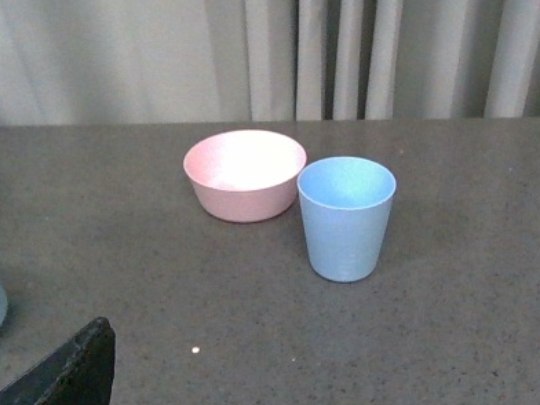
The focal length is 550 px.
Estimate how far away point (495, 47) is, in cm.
69.4
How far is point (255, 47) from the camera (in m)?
0.657
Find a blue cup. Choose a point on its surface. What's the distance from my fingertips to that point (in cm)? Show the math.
Where the fingertips would meet: pixel (336, 330), depth ≈ 10.0 cm
Blue cup: pixel (346, 193), depth ≈ 47.2 cm
Forward = object depth - fingertip depth = 47.2 - 10.0 = 37.2 cm
Right of the fingertips ≈ 3.7 cm
Down from the fingertips ≈ -3.5 cm
Distance = √(forward² + right² + down²) = √(37.2² + 3.7² + (-3.5)²) = 37.5 cm
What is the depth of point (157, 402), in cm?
35.9
